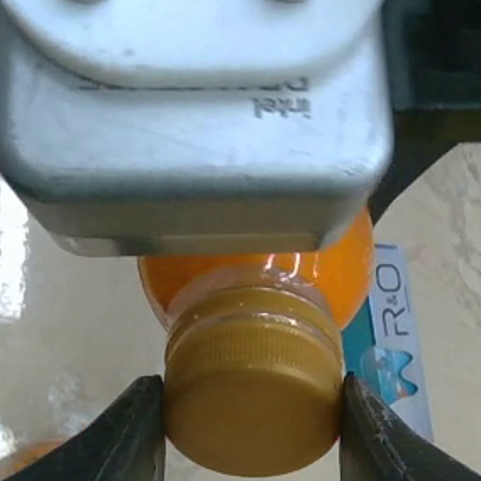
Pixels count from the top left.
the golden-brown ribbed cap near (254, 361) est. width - 4 cm
